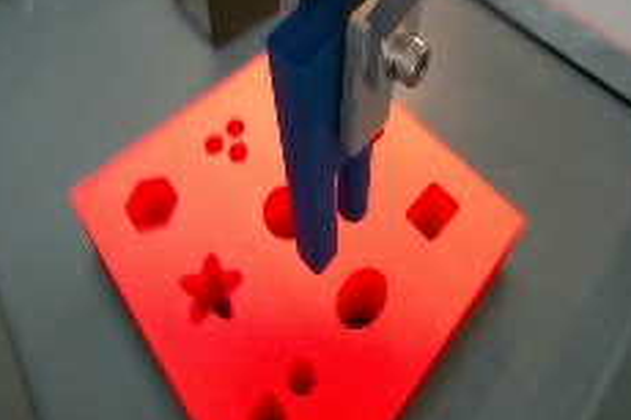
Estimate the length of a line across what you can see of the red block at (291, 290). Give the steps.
True size ≈ 23.1 cm
Endpoints: (169, 380), (464, 165)
Size in the image = √((464 - 169)² + (380 - 165)²) = 365 px
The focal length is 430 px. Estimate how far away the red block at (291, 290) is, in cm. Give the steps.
Distance = focal length × true size / size in the image = 430 × 23.1 / 365 = 27.2 cm
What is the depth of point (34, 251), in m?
0.334
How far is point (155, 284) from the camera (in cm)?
26.9
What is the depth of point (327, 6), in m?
0.125
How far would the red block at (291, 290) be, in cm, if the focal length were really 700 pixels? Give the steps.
Distance = focal length × true size / size in the image = 700 × 23.1 / 365 = 44.3 cm
